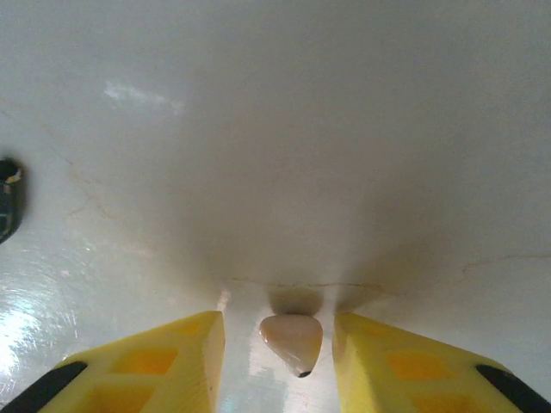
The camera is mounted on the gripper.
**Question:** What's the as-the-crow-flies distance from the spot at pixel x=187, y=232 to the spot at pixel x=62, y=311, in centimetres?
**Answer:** 7.2 centimetres

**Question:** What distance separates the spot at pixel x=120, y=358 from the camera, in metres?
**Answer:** 0.066 metres

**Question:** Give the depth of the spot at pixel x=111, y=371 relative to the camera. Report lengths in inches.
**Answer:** 2.4 inches

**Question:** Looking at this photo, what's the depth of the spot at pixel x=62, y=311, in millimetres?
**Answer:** 115 millimetres

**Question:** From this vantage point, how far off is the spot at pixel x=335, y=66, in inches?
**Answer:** 1.9 inches

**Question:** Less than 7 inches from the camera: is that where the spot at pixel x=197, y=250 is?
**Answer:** yes

